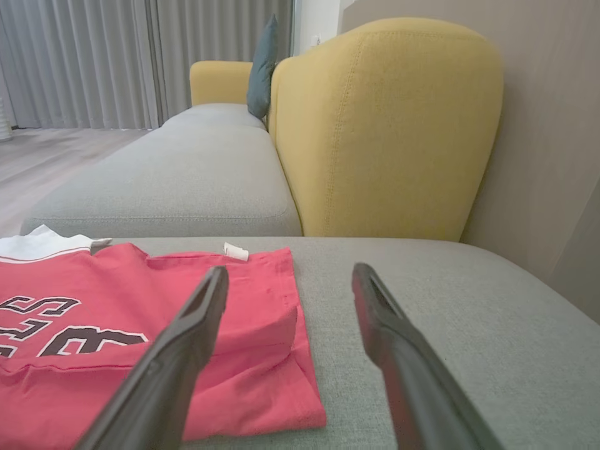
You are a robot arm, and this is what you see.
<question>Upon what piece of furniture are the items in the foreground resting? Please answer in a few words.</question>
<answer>A grey and yellow sofa</answer>
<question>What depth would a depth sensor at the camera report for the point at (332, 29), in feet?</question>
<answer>6</answer>
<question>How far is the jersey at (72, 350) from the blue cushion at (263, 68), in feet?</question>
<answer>6</answer>
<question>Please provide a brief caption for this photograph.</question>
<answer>Gripper above a folded red garment</answer>
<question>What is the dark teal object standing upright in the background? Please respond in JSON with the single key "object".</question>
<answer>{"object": "cushion"}</answer>
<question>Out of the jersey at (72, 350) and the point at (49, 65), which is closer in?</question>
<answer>jersey at (72, 350)</answer>
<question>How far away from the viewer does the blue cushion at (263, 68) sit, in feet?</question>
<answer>6</answer>
